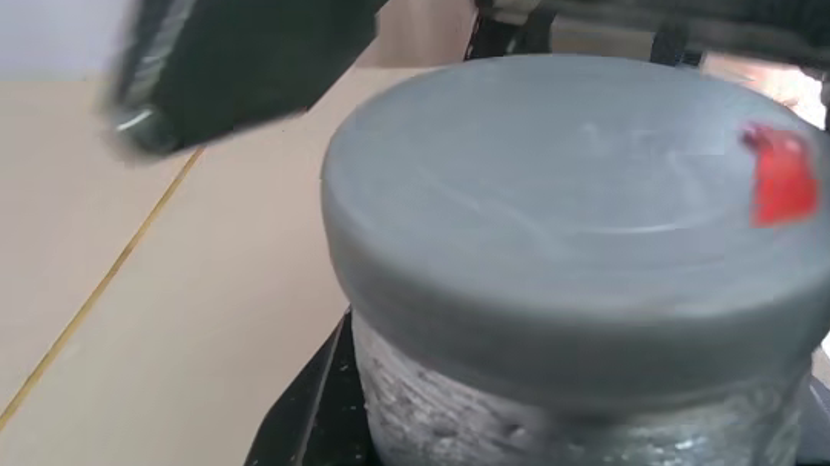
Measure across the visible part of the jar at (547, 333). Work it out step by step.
Real span ≈ 4.3 cm
Edges: (353, 332), (823, 335)
Span in the image = √((823 − 353)² + (335 − 332)²) = 470 px
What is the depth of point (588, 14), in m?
0.090
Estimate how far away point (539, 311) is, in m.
0.050
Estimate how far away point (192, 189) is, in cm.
43.2
